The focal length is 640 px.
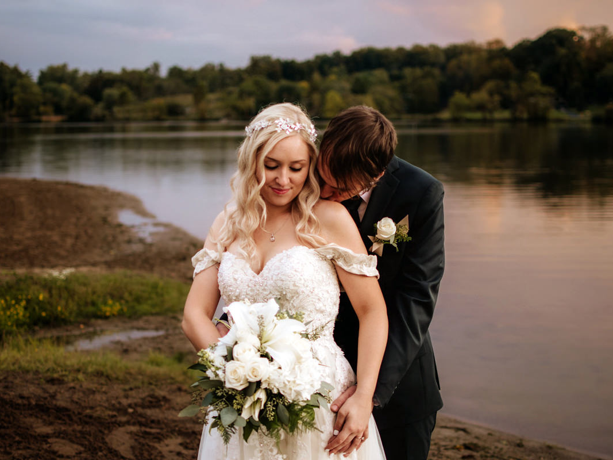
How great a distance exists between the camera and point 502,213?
886 inches

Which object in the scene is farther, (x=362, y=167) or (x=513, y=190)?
(x=513, y=190)

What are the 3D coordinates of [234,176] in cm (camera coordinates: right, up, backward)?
(-37, 28, -333)

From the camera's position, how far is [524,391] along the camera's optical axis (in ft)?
27.4

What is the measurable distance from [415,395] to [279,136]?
59.6 inches

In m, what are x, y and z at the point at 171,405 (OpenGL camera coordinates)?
(-1.37, -1.78, -6.50)

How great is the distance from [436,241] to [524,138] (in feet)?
234

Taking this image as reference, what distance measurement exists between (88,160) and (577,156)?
3543cm

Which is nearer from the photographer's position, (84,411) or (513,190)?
(84,411)

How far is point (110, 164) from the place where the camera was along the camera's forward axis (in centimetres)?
4379

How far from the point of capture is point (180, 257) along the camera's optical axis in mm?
14415

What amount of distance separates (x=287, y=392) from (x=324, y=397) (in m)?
0.25

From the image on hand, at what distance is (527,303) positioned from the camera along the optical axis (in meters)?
12.2

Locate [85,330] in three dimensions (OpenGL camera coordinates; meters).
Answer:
(-3.19, -1.45, -9.24)

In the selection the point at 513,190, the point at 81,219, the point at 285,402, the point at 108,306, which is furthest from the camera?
the point at 513,190

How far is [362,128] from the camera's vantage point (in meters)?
2.82

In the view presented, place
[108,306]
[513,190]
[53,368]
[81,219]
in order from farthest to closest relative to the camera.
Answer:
1. [513,190]
2. [81,219]
3. [108,306]
4. [53,368]

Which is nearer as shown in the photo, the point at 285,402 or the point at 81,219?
the point at 285,402

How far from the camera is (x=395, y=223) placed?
10.5ft

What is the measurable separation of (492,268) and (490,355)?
5.75 meters

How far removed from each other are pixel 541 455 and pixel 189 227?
15.2 m

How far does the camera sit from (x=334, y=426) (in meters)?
2.90

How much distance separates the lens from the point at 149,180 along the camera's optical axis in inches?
1331
